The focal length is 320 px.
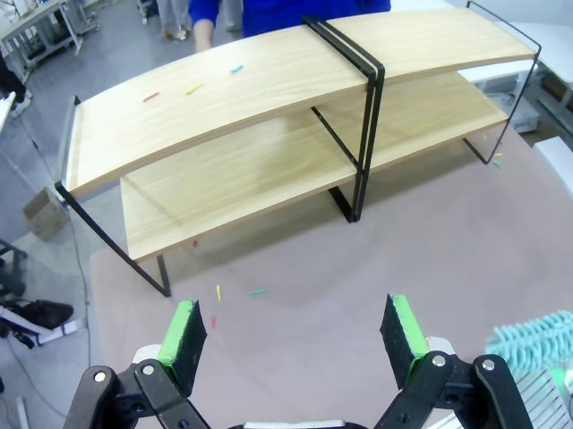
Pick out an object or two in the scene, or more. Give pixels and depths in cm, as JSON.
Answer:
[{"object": "top board", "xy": [269, 88], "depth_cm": 38.1}]

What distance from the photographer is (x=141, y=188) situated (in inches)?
21.95

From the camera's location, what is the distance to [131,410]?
0.085 metres

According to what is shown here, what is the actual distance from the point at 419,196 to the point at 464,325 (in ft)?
0.984

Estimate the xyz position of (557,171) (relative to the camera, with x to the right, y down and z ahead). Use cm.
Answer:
(133.2, -23.7, 118.9)

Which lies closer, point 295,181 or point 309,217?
point 295,181

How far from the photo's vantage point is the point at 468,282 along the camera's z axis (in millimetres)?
574

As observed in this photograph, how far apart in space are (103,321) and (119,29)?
13.992ft

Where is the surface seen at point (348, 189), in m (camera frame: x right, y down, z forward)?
(0.138, -0.067, 0.712)

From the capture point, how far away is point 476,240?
2.029ft

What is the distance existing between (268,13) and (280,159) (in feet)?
1.556

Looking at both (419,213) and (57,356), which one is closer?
(419,213)

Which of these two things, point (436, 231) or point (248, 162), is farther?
point (436, 231)

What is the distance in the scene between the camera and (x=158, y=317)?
0.590 meters

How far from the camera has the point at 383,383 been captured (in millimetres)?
499

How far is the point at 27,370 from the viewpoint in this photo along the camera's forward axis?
1277mm

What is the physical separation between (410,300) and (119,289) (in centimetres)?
59.4

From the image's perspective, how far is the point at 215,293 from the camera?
0.610m
